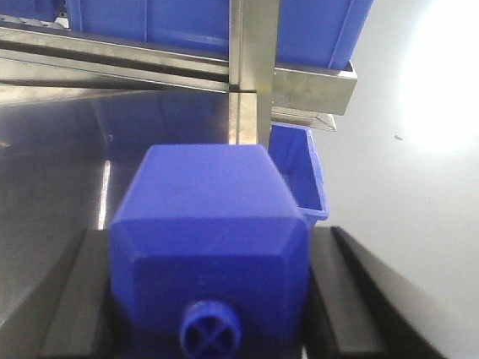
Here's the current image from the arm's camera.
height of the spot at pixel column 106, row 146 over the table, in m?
0.000
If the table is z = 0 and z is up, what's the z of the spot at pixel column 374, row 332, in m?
0.235
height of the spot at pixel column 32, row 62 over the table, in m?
0.031
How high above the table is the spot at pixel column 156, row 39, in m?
0.048
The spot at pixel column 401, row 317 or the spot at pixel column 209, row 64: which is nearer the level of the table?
spot at pixel column 209, row 64
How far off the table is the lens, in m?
0.305
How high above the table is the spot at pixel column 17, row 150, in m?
0.000
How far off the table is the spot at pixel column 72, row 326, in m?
0.236
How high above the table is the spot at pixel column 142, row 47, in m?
0.046
